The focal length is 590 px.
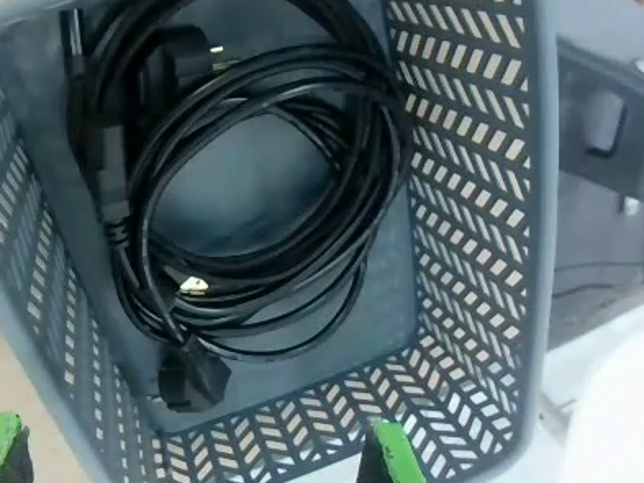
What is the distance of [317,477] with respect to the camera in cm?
34.3

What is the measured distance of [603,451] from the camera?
665 millimetres

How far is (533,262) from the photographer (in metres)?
0.27

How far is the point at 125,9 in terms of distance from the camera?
254mm

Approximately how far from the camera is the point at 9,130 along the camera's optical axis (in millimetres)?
242

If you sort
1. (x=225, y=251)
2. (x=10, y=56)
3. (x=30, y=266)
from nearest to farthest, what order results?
(x=30, y=266) → (x=10, y=56) → (x=225, y=251)

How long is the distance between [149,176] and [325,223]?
0.10 meters

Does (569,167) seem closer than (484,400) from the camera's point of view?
No

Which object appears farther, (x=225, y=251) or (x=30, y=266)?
(x=225, y=251)

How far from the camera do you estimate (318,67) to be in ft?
0.96

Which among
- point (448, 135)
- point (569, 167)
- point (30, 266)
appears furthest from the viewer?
point (569, 167)

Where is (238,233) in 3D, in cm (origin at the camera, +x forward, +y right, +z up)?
(33.5, -4.7, 0.5)

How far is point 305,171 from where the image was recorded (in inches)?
13.11

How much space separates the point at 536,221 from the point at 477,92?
2.52 inches

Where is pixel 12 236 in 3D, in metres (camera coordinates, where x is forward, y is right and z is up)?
(0.200, -0.114, 0.003)

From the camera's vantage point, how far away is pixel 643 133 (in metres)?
1.17

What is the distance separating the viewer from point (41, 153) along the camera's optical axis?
0.888ft

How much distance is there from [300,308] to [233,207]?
0.07m

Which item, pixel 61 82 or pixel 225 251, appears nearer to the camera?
pixel 61 82

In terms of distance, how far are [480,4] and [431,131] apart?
0.09 meters

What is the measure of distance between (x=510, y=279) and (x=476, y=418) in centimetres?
11.3

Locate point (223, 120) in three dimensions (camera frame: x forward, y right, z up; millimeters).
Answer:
(280, -46, 59)

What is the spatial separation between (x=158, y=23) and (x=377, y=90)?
0.377 ft
